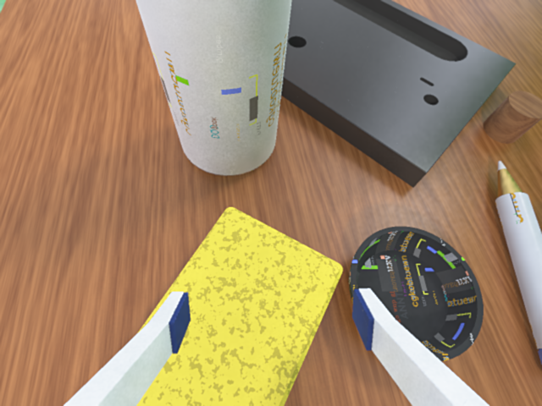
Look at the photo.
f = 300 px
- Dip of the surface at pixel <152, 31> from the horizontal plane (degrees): 89°
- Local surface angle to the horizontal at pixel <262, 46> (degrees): 90°
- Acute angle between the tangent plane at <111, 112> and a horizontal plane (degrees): 0°
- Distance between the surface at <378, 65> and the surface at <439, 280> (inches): 6.6 in
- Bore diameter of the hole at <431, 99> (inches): 0.4 in
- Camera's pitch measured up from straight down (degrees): 28°
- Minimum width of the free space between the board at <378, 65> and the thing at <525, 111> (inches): 0.4 in
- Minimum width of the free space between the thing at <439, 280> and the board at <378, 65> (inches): 1.7 in
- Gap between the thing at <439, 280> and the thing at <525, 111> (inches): 4.8 in
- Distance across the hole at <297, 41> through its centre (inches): 0.6 in
